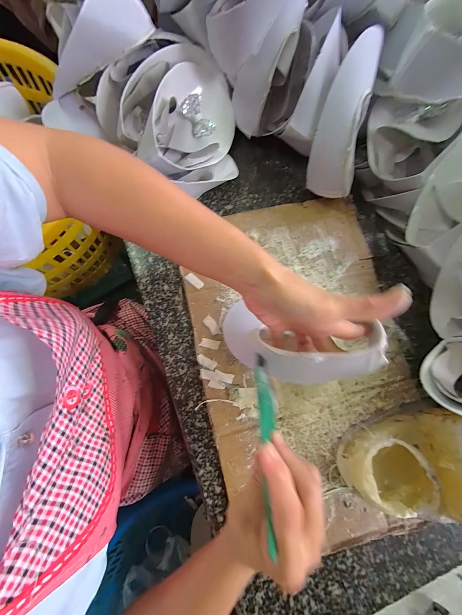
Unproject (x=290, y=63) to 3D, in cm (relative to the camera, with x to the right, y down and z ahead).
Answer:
(8.3, -33.9, 32.4)

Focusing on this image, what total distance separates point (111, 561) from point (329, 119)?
0.823 metres

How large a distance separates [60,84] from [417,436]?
0.646 meters

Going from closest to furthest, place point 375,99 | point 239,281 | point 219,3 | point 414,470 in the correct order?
1. point 239,281
2. point 414,470
3. point 219,3
4. point 375,99

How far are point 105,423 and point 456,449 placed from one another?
33.6cm

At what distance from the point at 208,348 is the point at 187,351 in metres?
0.031

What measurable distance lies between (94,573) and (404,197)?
0.574 metres

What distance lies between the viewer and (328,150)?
0.312 metres

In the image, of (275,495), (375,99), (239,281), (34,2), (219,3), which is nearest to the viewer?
(275,495)

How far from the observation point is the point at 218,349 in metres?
0.313

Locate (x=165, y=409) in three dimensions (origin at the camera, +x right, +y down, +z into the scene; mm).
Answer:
(-107, 166, 380)

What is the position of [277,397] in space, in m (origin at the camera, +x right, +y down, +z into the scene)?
(0.059, 0.115, 0.298)

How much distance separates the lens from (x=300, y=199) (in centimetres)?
37.6

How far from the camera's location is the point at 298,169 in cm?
38.9

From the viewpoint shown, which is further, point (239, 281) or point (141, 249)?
point (141, 249)

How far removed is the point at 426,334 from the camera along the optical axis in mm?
322

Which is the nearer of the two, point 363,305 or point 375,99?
point 363,305

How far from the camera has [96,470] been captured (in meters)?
0.196

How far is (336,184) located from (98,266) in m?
0.532

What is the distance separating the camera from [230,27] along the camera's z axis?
0.926 feet

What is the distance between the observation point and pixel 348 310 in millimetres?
167

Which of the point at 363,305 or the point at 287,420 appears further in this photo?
the point at 287,420

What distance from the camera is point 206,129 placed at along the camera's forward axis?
369mm
